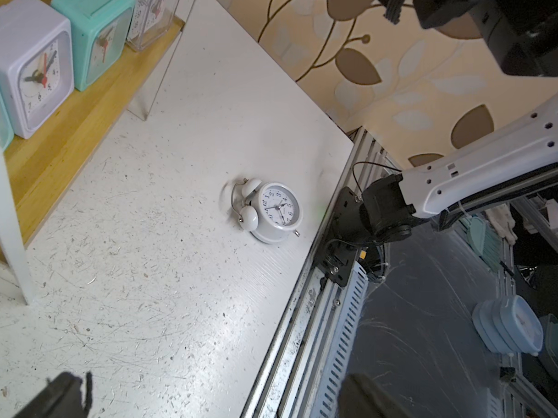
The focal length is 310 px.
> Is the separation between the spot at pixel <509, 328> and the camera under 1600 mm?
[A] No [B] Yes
[B] Yes
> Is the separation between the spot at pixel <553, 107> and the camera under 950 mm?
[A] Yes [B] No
[A] Yes
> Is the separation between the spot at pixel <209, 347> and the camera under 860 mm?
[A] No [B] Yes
[B] Yes
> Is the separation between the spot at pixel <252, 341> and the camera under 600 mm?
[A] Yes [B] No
[A] Yes
